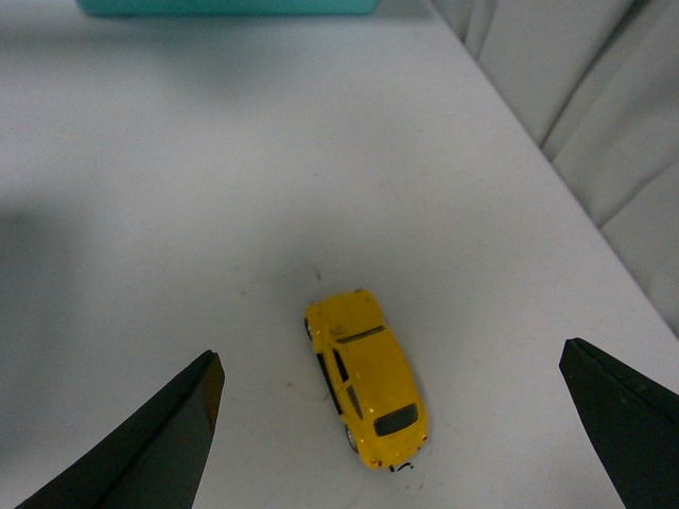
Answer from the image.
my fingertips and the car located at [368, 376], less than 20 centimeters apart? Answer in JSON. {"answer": true}
